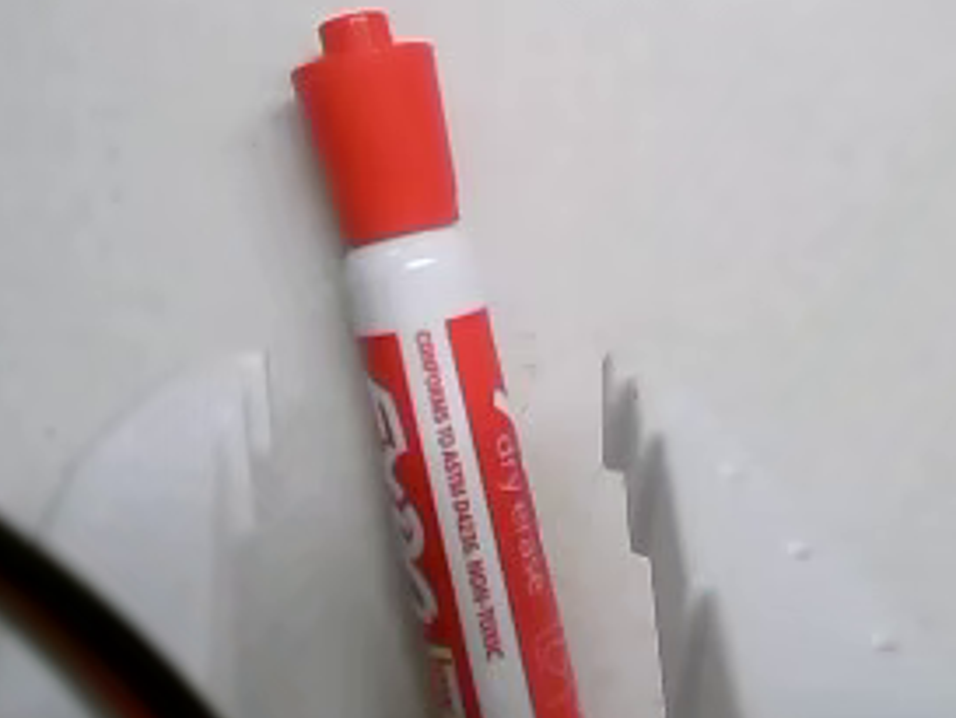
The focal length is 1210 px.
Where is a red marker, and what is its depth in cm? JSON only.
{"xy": [435, 464], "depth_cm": 16.0}
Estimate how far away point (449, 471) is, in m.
0.16
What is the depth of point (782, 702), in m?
0.09
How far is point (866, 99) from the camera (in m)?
0.18
